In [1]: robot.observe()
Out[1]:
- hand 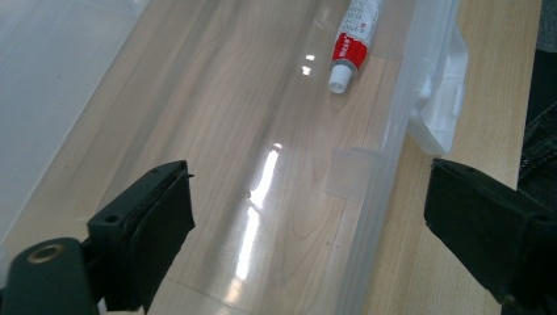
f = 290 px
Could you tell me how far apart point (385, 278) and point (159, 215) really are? 0.163 m
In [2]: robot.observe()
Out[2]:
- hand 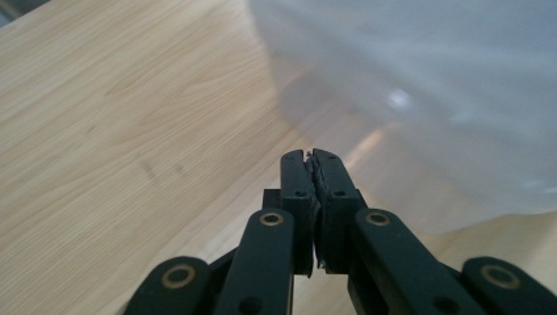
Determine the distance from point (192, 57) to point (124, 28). 0.098 m
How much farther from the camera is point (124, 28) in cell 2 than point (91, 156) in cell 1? 0.079 m
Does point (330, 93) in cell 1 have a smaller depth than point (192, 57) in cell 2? Yes
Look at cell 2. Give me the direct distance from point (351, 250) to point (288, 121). 0.180 m
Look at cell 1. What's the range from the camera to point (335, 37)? 0.234 m
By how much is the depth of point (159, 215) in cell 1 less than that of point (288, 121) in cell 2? 0.173 m
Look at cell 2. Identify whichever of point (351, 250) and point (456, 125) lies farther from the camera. Point (456, 125)
